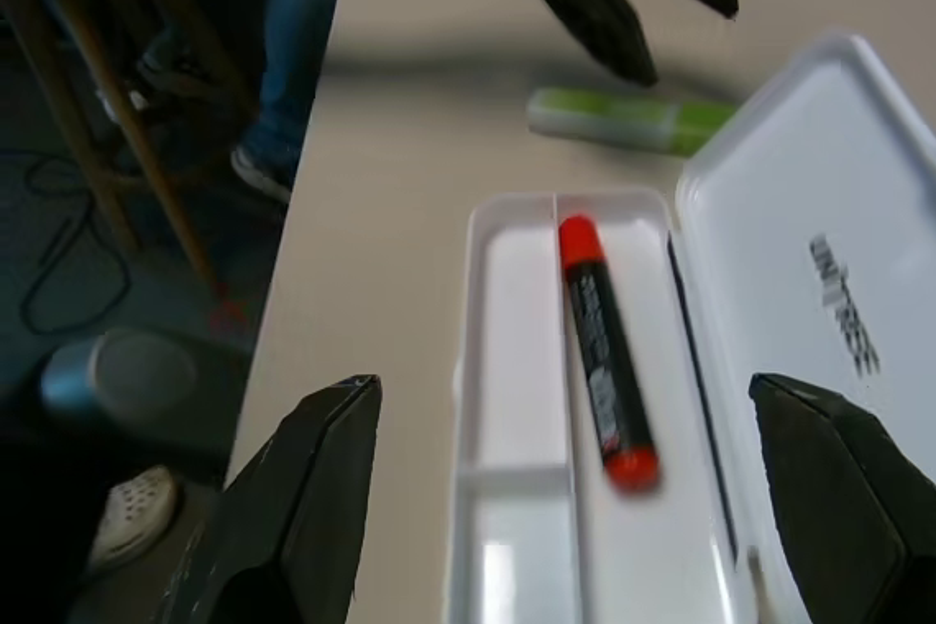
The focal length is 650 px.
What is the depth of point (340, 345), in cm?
25.7
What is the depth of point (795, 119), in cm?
23.9
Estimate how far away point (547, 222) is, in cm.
29.2
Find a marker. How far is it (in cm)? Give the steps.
Location: (621, 427)
Endpoints: (584, 359), (628, 347)
Size in pixels = √((628 - 584)² + (359 - 347)²) = 46 px
True size ≈ 1.6 cm
Distance = focal length · true size / size in pixels = 650 · 1.6 / 46 = 22.6 cm
